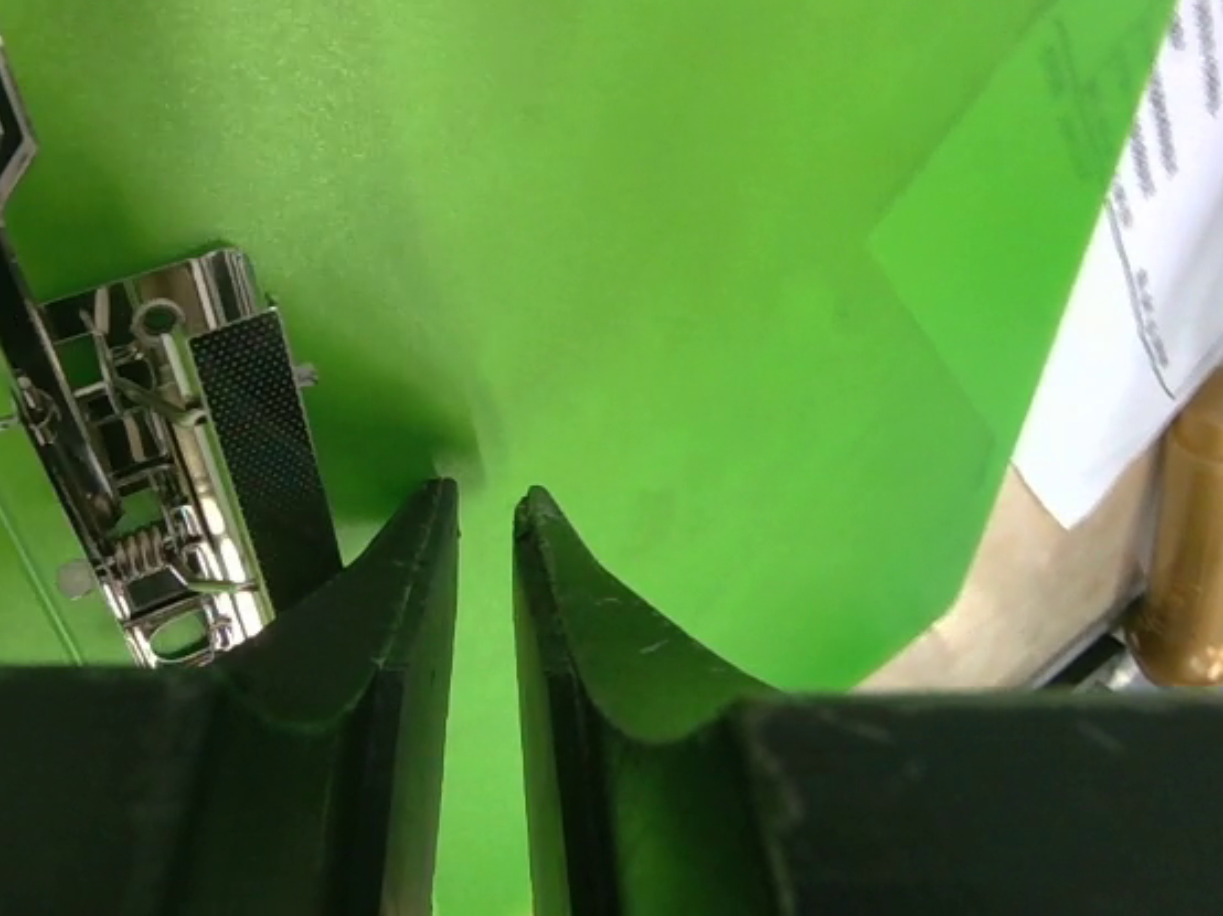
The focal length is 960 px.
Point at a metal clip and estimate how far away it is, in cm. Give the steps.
Pixel: (157, 380)
Edges: (7, 362), (247, 262)
Size in the image = √((247 − 7)² + (362 − 262)²) = 260 px
True size ≈ 2.8 cm
Distance = focal length × true size ÷ size in the image = 960 × 2.8 ÷ 260 = 10.3 cm
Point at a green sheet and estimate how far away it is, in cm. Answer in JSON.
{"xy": [636, 131], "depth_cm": 13.3}
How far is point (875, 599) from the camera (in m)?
0.274
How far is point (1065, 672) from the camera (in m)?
0.450
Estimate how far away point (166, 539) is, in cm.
12.0
